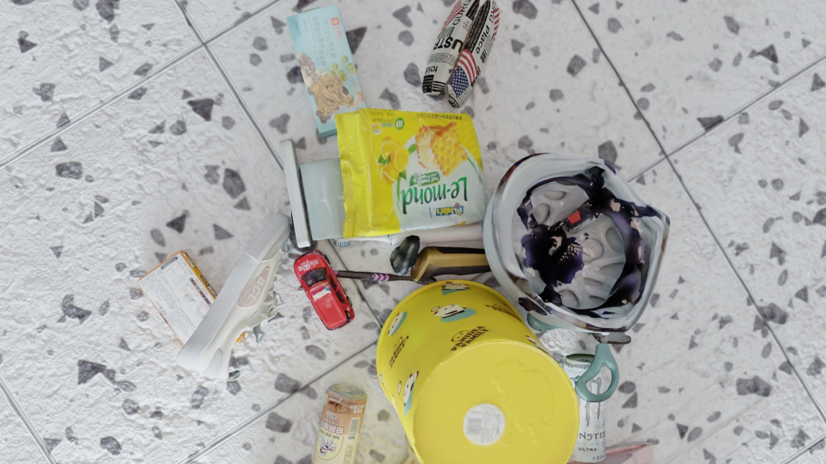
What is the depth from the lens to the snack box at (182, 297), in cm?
84.4
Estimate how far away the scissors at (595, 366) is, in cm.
83.0
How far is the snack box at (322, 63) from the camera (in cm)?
84.2
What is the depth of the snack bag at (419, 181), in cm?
79.4
